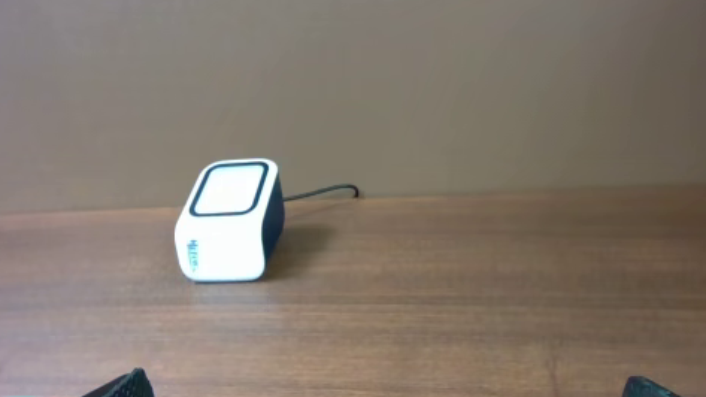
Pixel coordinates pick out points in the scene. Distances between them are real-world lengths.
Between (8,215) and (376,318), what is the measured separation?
0.63 metres

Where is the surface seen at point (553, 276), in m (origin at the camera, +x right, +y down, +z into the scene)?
(0.184, 0.072, 0.430)

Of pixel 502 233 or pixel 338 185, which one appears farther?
pixel 338 185

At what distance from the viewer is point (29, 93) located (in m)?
0.66

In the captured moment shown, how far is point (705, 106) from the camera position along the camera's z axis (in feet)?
1.75

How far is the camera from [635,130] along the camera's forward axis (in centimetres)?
55.9

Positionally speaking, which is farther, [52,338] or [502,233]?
[502,233]

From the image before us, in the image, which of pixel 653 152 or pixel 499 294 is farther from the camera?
pixel 653 152

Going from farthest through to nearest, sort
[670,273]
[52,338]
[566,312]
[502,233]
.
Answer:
1. [502,233]
2. [52,338]
3. [670,273]
4. [566,312]

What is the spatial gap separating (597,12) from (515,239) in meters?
0.26

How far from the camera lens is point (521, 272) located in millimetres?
444

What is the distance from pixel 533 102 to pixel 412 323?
0.32 meters

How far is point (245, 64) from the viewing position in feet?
1.98

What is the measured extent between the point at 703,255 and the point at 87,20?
724 millimetres

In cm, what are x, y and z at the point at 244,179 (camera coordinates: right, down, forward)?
(-11.5, -1.9, 52.6)

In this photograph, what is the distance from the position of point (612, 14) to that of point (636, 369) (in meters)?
0.38

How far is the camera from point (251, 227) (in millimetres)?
473

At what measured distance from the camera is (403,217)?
22.75 inches

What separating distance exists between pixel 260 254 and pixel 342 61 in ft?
0.83

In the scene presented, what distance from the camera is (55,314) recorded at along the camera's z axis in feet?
1.57

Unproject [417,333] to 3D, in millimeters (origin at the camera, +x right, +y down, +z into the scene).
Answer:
(52, 109, 383)

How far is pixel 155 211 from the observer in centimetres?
69.0

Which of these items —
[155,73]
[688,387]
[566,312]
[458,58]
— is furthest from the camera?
[155,73]
